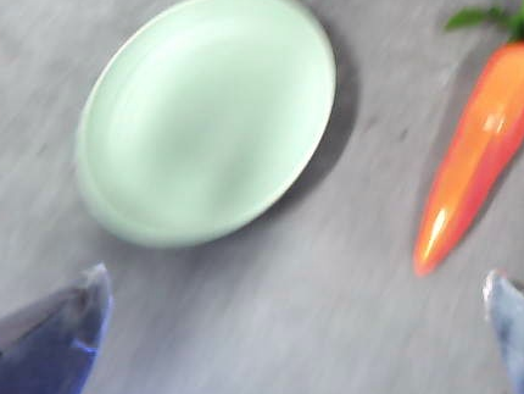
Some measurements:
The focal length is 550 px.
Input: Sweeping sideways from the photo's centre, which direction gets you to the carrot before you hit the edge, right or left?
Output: Right.
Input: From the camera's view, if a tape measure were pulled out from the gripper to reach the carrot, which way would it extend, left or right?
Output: Right.
